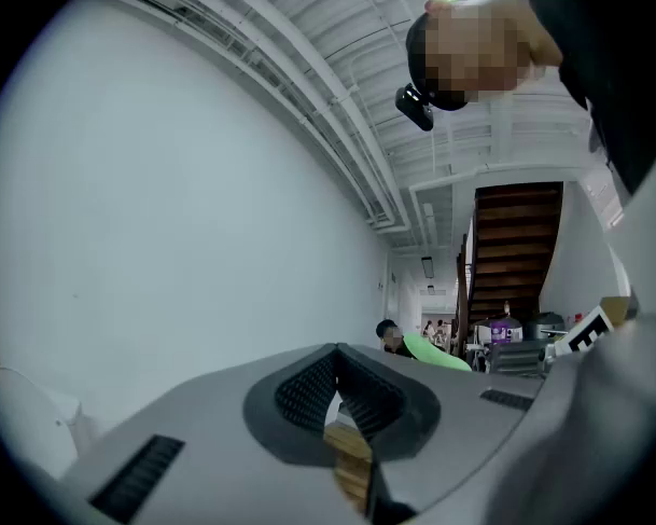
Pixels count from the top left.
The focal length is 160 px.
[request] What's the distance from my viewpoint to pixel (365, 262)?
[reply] 6.6 ft
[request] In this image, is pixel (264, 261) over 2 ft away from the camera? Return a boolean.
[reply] true
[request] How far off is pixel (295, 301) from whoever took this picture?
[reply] 3.5 ft
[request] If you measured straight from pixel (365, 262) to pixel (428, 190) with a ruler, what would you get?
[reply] 4.2 ft
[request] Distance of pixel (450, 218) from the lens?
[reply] 6.9 ft
